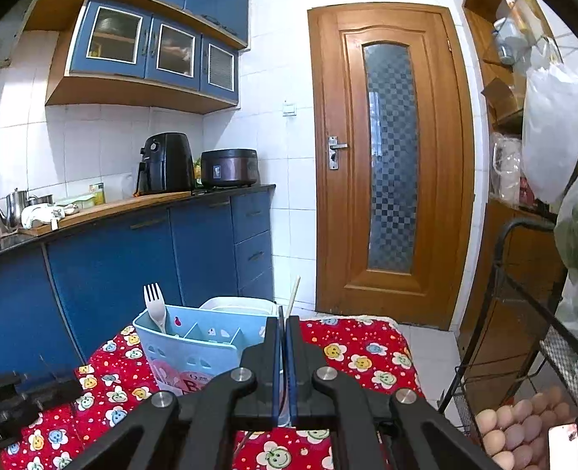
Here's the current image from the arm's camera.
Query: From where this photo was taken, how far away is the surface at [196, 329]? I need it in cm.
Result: 30.1
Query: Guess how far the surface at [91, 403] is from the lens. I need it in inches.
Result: 9.2
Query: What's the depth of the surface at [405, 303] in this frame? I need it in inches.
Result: 52.8
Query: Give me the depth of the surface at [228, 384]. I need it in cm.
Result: 6.8
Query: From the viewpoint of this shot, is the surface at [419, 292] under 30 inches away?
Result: no
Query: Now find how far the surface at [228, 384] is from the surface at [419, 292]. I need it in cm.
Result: 147.2
